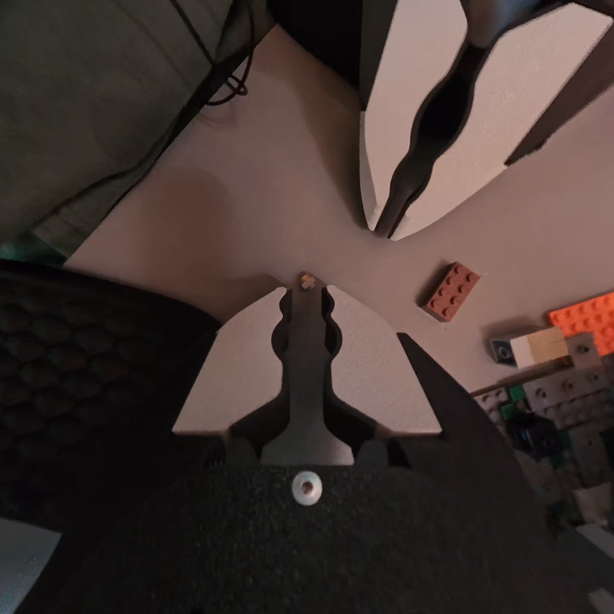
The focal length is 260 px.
Can you tell how far the pale tabletop near (x=252, y=212) is from the camera? A rough figure will do.
158mm

Can you tell how far the surface at (x=457, y=114) is from the camera? A rough figure will do.
150mm

Can you tell how far the surface at (x=351, y=379) is from the camera? A rough figure will do.
76mm

Can you tell how far the surface at (x=567, y=203) is from the camera? A rough figure will do.
160mm

Can you tell how far the surface at (x=557, y=435) is from the camera? A rough figure will do.
131mm

Can you tell how far the surface at (x=155, y=426) is from the camera? A rough figure will do.
64mm

Which is nearer in depth, the surface at (x=373, y=80) or the surface at (x=408, y=525)?
The surface at (x=408, y=525)

Find the real distance, not the image one, between the surface at (x=557, y=435) and the surface at (x=567, y=203). A rough figure will do.
137mm

